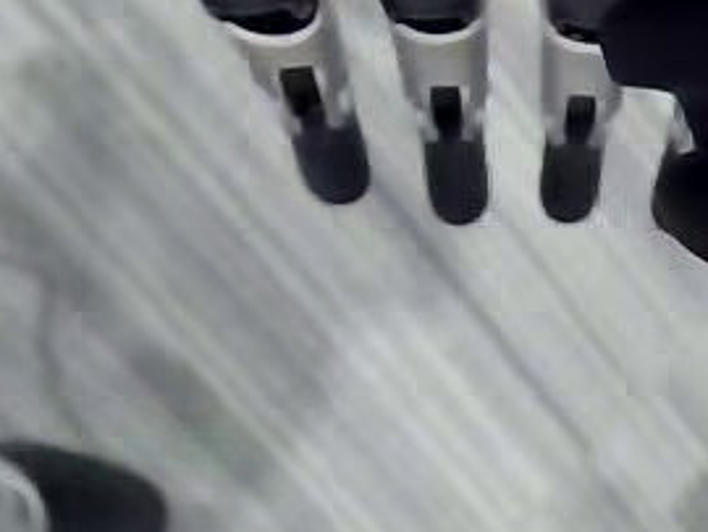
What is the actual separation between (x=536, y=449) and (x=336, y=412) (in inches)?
6.87

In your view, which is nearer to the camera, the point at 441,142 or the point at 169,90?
the point at 441,142

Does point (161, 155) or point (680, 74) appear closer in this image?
point (680, 74)

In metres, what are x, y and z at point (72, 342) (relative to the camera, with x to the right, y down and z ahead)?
(-0.187, 0.055, 0.602)

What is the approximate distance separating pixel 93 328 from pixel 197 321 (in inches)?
2.66

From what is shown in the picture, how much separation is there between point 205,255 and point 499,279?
0.23 m

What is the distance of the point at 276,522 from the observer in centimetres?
60.1

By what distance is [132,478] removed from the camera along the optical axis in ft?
1.93

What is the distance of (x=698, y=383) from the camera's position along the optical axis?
703 mm

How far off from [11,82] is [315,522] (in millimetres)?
371

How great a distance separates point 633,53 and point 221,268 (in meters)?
0.58

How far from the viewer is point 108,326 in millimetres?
608

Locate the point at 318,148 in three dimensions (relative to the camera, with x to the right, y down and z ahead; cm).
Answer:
(-0.6, -2.4, 17.8)

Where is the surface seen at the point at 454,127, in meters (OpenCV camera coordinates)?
(0.023, -0.030, 0.177)

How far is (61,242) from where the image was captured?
61.4cm

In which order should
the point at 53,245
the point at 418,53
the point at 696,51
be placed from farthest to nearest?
the point at 53,245 → the point at 418,53 → the point at 696,51

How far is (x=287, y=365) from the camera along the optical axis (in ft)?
2.06

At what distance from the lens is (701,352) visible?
71.1cm

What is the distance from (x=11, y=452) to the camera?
578mm

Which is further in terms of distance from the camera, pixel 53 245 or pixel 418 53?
pixel 53 245

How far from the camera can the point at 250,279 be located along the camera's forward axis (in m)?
0.64

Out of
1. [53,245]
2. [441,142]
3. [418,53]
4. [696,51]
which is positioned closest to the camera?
[696,51]

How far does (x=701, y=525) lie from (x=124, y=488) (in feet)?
1.60
